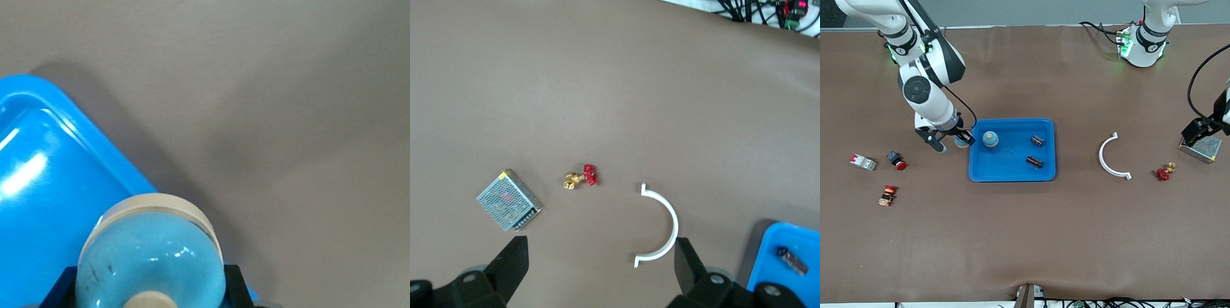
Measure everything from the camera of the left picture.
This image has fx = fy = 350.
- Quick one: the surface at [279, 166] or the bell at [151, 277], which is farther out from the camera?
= surface at [279, 166]
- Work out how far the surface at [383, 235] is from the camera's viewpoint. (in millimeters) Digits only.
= 283
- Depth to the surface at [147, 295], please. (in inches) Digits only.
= 4.4
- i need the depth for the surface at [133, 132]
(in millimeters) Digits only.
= 253
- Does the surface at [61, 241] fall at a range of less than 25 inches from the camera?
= Yes
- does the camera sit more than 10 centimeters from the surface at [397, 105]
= Yes
